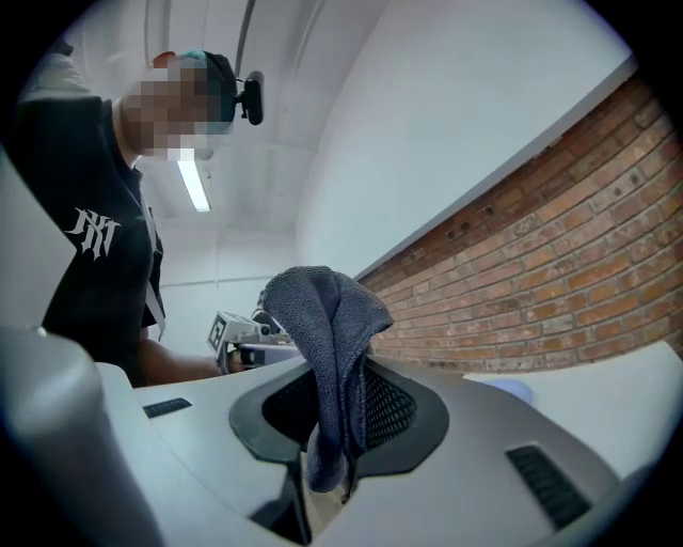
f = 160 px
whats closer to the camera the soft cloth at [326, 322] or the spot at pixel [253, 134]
The soft cloth at [326, 322]
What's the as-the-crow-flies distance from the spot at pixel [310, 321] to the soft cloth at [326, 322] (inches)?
0.3 inches
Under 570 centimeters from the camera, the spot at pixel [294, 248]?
Yes
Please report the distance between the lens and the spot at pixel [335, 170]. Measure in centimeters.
127.5 centimeters
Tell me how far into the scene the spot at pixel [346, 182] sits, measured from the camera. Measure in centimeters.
113.4 centimeters
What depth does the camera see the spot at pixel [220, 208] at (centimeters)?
210.6 centimeters
